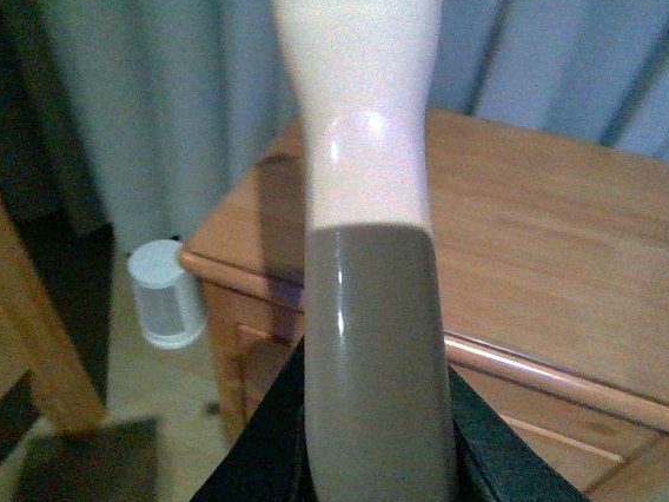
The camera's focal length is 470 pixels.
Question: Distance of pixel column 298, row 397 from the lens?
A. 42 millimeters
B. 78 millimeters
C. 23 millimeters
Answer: B. 78 millimeters

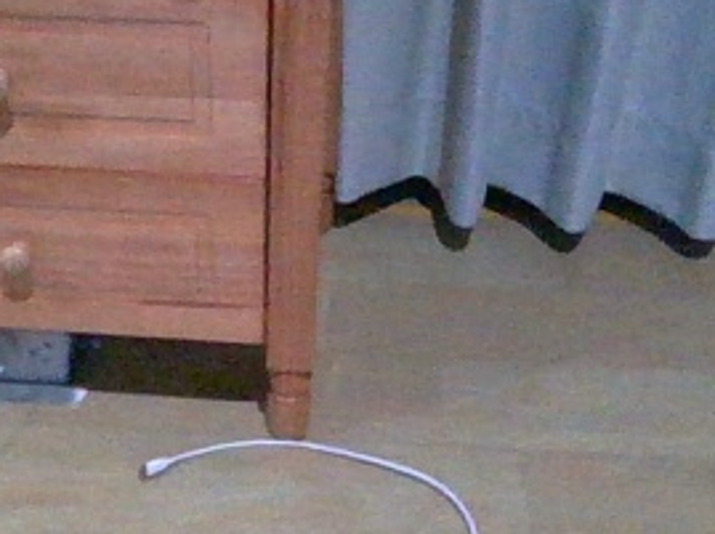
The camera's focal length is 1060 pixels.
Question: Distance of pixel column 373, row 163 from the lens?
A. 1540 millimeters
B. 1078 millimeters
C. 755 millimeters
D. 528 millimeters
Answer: B. 1078 millimeters

